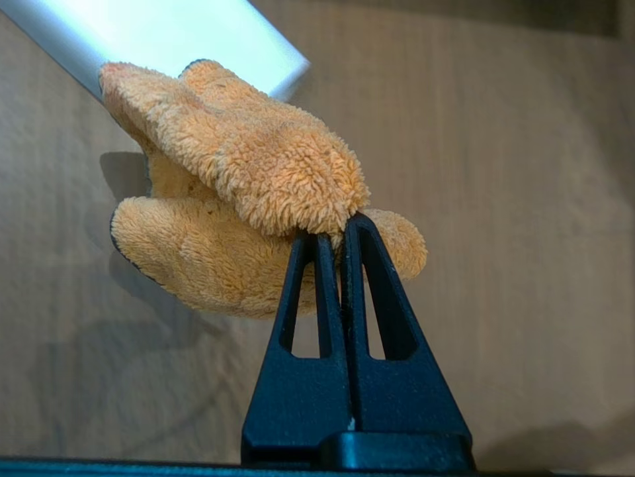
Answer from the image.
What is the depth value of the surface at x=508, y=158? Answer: 37.2 centimetres.
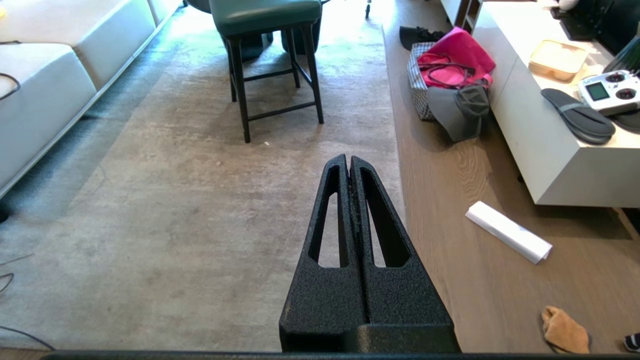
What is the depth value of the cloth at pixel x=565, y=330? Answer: 97.4 centimetres.
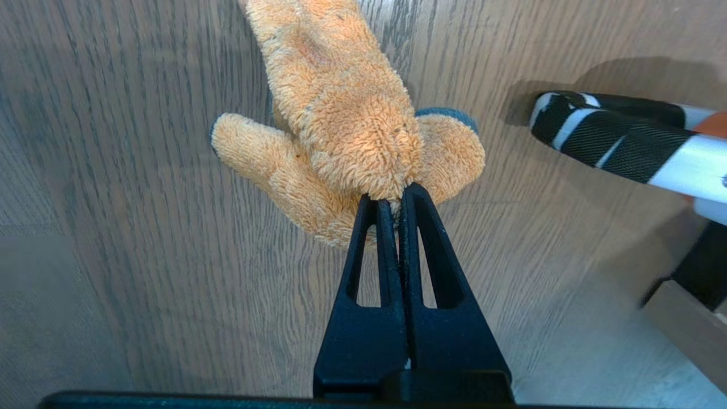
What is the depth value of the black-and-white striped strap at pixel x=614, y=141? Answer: 21.2 centimetres.
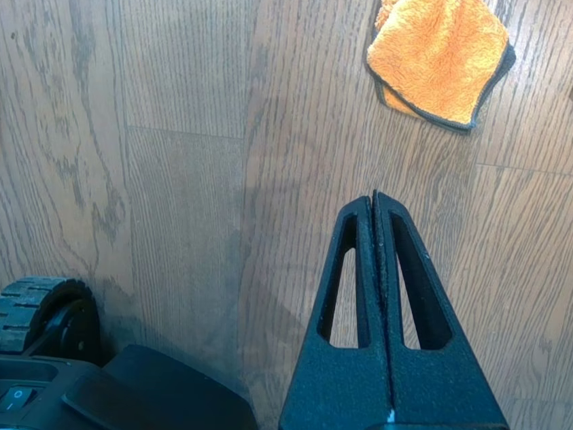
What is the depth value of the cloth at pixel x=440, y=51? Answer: 38.3 centimetres.
